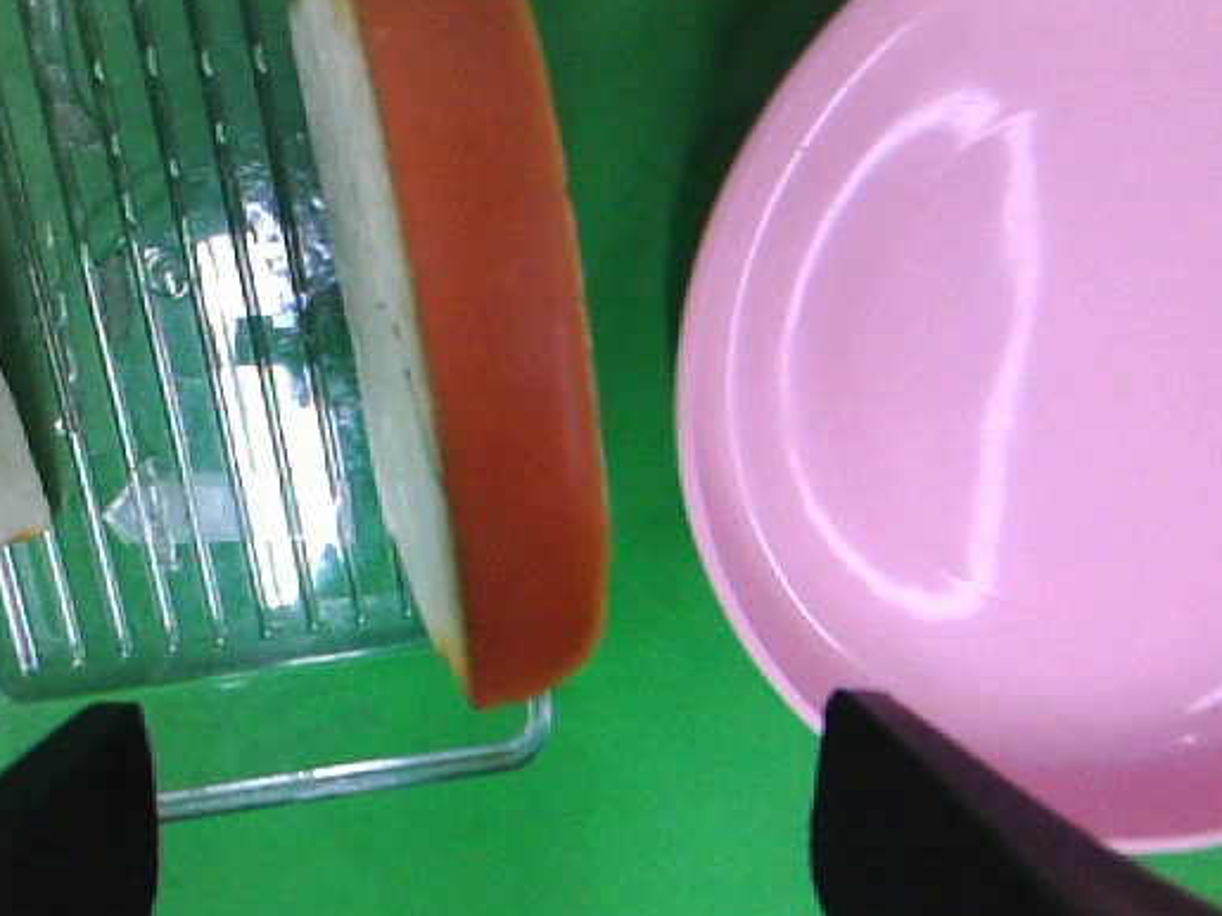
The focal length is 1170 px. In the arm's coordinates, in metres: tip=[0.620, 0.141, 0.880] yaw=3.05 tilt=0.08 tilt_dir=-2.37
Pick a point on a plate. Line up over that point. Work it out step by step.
Plate: pixel (964, 371)
Spot straight below the gripper: (471, 696)
Gap right in the image ~ 0.116 m
Gap up in the image ~ 0.012 m
Image right, in the arm's axes = (cos(yaw), sin(yaw)) = (cos(3.05), sin(3.05)) = (-0.996, 0.091)
Image up, in the arm's axes = (-sin(yaw), cos(yaw)) = (-0.091, -0.996)
Move = gap right * image right + gap up * image up = 0.116 * (-0.996, 0.091) + 0.012 * (-0.091, -0.996) = (-0.117, -0.001) m
Goal = tip + move = (0.620, 0.141) + (-0.117, -0.001) = (0.503, 0.140) m
Length of the move = sqrt((-0.117)**2 + (-0.001)**2) = 0.117 m
Lined up already (within 0.02 m)? 0.117 >= 0.02, so no
